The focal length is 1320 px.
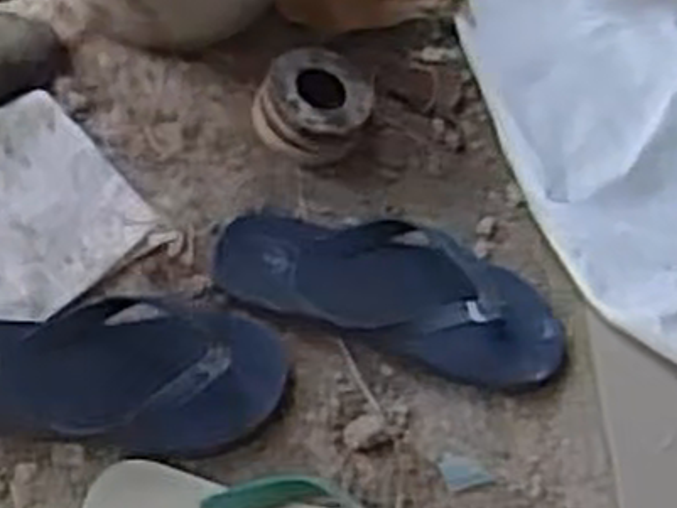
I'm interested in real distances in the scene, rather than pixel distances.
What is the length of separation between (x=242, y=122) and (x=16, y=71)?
0.182 m

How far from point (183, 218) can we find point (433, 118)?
0.237m

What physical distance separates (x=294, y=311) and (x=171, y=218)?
4.53 inches

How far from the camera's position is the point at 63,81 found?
101.9cm

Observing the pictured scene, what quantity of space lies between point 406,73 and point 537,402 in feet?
1.008

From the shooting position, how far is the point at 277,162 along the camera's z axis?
1025 millimetres

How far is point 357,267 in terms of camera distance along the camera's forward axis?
1.002m

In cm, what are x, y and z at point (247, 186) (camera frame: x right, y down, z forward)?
(-7.1, -5.2, 101.3)

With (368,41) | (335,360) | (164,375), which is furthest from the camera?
(368,41)

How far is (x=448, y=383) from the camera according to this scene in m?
0.966

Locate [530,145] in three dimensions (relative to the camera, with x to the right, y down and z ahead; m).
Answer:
(0.148, -0.085, 1.044)

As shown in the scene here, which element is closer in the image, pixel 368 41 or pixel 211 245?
pixel 211 245

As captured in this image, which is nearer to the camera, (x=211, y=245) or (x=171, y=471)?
(x=171, y=471)

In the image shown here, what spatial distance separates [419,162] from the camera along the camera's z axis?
1065 mm

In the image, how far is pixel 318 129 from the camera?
1002 mm

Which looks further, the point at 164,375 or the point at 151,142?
the point at 151,142

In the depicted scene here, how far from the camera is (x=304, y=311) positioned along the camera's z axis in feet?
3.234

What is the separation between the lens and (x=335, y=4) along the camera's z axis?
44.35 inches

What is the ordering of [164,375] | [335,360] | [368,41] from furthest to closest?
[368,41] → [335,360] → [164,375]

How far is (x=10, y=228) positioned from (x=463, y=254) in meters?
0.331

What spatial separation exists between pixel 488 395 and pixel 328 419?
116 mm

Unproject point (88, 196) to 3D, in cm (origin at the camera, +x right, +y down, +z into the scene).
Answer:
(-18.8, -4.3, 97.7)

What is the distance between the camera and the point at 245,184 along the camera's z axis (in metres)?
1.014
